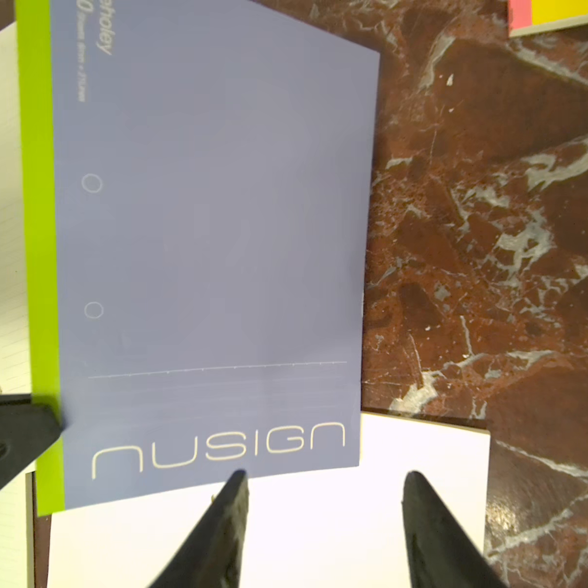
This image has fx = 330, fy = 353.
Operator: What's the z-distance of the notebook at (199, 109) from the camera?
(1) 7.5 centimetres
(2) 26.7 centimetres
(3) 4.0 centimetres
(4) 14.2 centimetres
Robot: 4
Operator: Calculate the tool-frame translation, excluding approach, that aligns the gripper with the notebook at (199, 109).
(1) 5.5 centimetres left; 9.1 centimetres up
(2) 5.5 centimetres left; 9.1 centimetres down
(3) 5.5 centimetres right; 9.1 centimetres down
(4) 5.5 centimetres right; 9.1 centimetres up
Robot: 1
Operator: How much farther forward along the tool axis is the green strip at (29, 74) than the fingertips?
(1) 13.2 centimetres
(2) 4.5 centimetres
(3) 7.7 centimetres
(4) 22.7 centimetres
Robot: 3
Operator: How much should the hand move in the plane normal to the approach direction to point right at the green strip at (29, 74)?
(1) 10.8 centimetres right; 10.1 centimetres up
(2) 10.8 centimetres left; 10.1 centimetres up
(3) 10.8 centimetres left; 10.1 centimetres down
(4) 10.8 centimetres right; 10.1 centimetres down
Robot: 2
